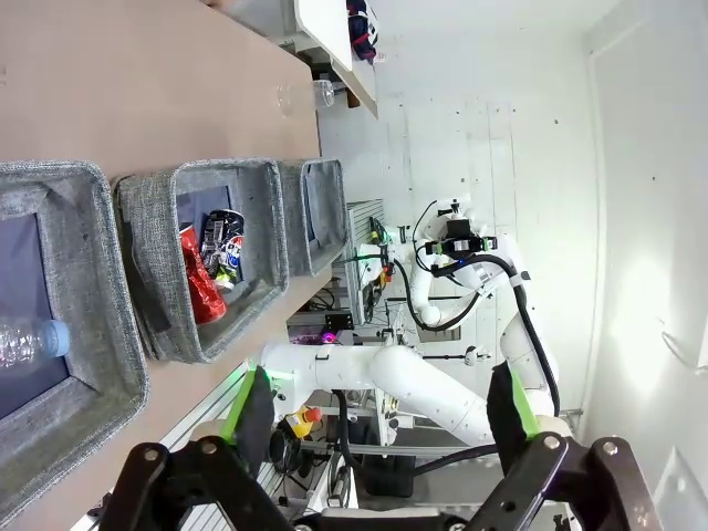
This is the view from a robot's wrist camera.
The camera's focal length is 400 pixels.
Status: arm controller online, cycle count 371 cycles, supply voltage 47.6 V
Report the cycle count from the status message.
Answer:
The cycle count is 371 cycles.
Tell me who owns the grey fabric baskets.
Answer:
Can't tell from the photo.
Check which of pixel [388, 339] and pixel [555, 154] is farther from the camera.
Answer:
Pixel [555, 154]
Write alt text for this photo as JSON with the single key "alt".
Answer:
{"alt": "Sideways view of a white robot arm beside a table holding grey fabric baskets, with a black gripper in the foreground"}
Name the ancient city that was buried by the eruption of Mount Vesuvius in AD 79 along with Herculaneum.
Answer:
Pompeii
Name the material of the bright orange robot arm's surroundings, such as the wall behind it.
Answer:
The robot arm is white rather than bright orange, and the wall behind it is a plain white surface whose material isn't clear.
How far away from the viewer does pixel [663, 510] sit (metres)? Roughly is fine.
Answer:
1.7 m
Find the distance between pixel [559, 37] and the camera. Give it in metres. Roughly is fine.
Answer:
2.8 m
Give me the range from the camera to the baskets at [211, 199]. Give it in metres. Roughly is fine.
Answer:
0.6 m
